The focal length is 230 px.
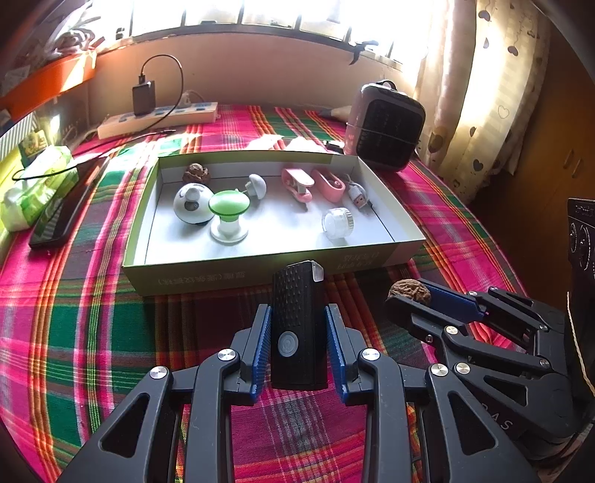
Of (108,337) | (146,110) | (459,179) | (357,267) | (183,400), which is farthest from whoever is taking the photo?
(459,179)

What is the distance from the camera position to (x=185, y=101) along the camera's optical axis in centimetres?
33.6

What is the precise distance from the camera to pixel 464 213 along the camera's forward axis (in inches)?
12.93

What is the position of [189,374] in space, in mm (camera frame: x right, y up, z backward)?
(-40, -45, -70)

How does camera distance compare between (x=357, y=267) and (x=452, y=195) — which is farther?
(x=452, y=195)

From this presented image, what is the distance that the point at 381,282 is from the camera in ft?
0.625

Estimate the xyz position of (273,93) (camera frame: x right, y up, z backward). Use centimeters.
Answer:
(-6.0, 40.0, -47.2)

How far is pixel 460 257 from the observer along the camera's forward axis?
0.242 m

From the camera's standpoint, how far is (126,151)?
257 millimetres

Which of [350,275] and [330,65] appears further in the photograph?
[330,65]

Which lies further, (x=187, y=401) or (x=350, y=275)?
(x=350, y=275)

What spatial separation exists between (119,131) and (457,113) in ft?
2.360

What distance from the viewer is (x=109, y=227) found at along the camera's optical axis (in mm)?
168

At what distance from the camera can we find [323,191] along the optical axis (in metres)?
0.248

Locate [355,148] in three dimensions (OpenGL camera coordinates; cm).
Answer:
(8.6, 15.3, -30.5)

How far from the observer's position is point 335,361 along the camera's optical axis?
0.266ft

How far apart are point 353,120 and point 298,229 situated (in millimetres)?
201

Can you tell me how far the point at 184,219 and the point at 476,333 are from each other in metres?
0.300

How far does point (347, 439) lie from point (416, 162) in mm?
510

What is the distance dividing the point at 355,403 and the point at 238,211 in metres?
0.145

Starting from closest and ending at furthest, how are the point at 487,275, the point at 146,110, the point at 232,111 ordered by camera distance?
the point at 487,275 < the point at 146,110 < the point at 232,111

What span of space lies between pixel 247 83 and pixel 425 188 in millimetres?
466

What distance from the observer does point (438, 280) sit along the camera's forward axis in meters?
0.207
